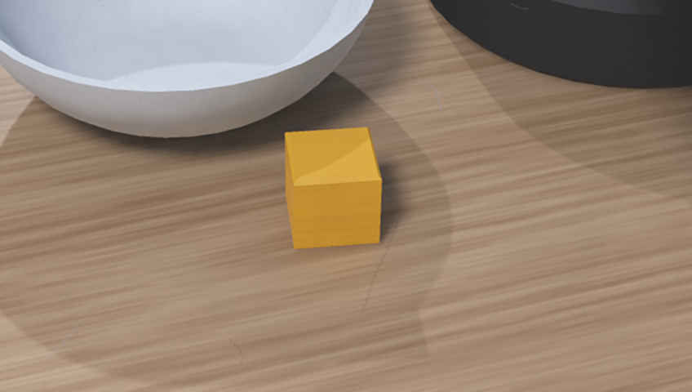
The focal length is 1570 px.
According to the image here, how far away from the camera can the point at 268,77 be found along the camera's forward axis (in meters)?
0.447

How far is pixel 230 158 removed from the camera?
1.580 feet

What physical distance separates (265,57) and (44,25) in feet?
0.240

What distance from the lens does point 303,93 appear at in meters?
0.473

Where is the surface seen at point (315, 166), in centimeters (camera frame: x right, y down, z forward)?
(-0.9, -0.8, 43.9)

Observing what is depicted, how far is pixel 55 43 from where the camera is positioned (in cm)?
51.3

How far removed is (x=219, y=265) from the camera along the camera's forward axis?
17.44 inches

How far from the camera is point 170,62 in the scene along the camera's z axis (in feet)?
1.687

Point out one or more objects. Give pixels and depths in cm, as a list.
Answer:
- cube [332,188]: 43.6 cm

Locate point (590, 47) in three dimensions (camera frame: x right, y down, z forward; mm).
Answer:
(78, -47, 502)

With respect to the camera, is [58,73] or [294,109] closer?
[58,73]

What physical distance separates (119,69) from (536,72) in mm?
137

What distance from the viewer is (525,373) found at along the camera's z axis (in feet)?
1.351

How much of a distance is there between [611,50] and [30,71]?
7.20 inches

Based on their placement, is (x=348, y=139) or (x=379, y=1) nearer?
(x=348, y=139)

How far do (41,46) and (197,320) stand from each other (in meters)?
0.130

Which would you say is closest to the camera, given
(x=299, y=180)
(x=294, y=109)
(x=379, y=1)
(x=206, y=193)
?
(x=299, y=180)

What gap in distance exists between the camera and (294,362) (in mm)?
414
